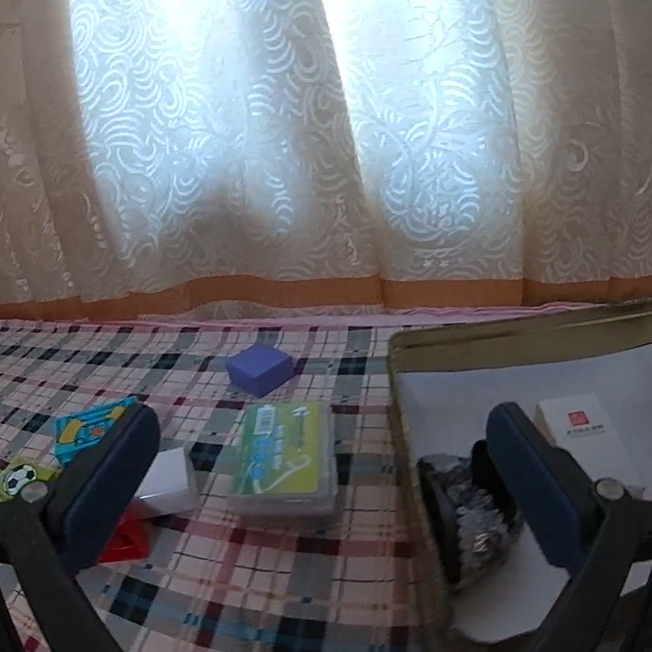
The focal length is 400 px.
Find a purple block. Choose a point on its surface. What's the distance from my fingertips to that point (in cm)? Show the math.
Where the fingertips would meet: pixel (320, 396), depth ~ 13.1 cm
Purple block: pixel (261, 366), depth ~ 28.7 cm
Forward = object depth - fingertip depth = 28.7 - 13.1 = 15.6 cm
Right of the fingertips ~ -4.4 cm
Down from the fingertips ~ 1.9 cm
Distance = sqrt(forward**2 + right**2 + down**2) = sqrt(15.6**2 + (-4.4)**2 + 1.9**2) = 16.3 cm
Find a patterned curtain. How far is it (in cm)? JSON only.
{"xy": [301, 109], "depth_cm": 29.9}
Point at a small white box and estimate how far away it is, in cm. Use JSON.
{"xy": [168, 482], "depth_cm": 18.2}
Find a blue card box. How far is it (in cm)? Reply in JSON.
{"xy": [91, 422], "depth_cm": 21.2}
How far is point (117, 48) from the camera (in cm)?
29.2
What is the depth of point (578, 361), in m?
0.25
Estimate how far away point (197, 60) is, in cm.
33.2
